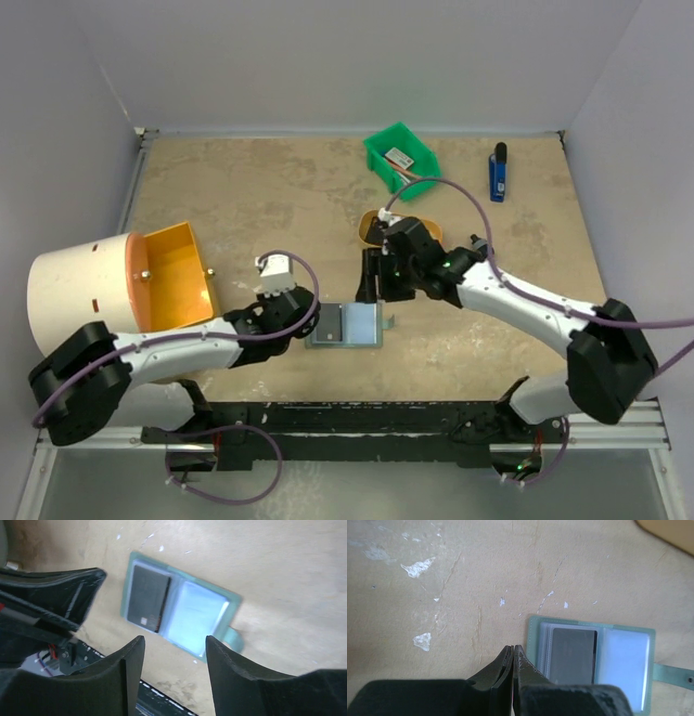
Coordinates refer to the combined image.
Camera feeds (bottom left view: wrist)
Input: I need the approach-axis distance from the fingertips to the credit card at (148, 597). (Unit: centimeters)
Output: about 9.4 cm
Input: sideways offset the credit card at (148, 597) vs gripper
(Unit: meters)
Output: left 0.036 m
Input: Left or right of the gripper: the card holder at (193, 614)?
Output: right
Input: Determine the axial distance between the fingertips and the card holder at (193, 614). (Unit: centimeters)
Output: about 7.1 cm
